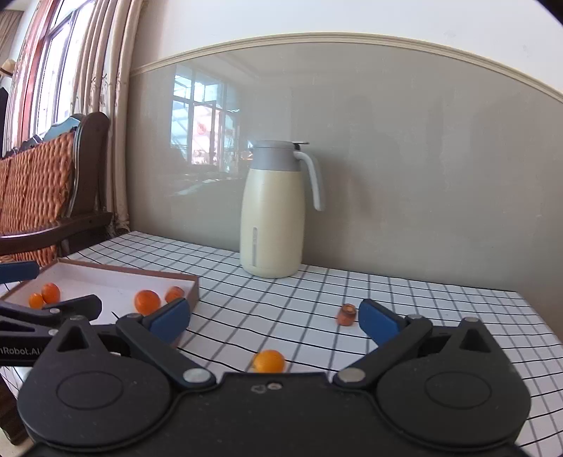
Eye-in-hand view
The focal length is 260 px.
Give me the range from the camera to the small brownish-orange fruit at pixel [347, 315]. A rough figure will do.
about 37 cm
How far back from the lens is point [335, 273]? A rough figure will do.
about 57 cm
The loose orange at pixel [269, 361] — depth? A rough figure will do.
about 27 cm
